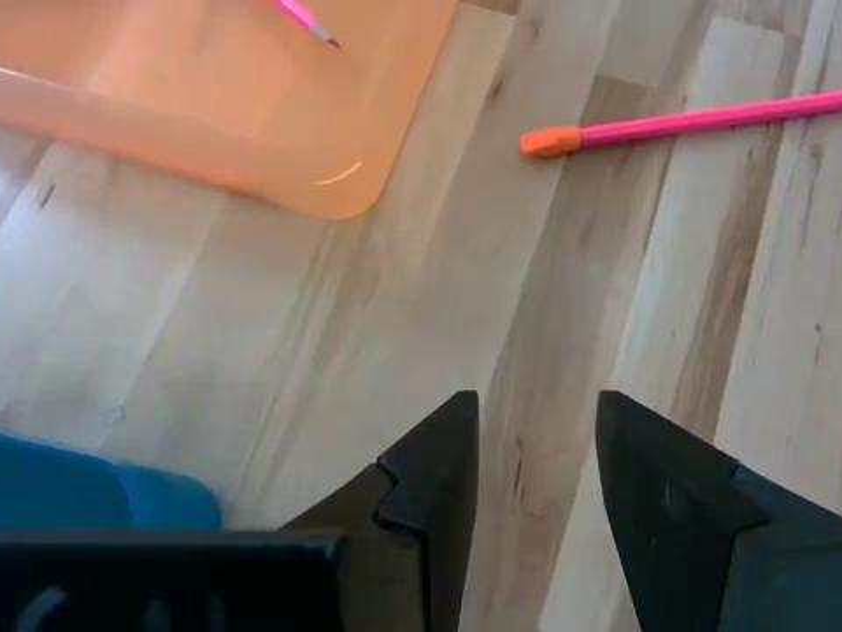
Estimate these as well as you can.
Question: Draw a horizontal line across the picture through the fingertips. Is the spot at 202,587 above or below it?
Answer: below

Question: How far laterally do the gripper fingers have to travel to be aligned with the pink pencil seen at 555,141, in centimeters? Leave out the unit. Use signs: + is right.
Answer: 1.5

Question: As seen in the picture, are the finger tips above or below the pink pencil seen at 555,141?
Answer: below

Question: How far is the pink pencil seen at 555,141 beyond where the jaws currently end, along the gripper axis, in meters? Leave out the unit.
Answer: 0.159

